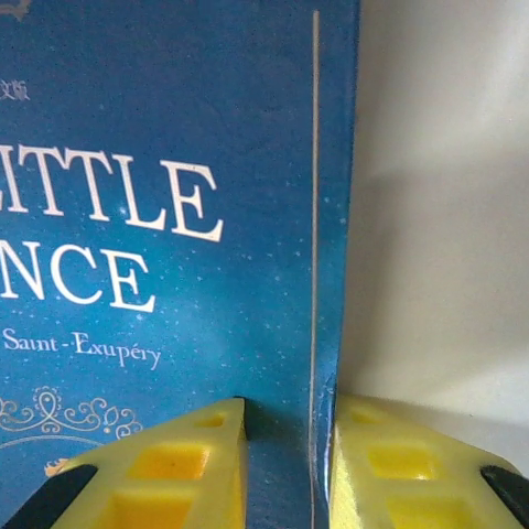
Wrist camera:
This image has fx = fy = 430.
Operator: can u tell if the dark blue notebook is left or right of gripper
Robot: left
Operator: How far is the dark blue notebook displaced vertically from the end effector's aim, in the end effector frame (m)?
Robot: up: 0.056
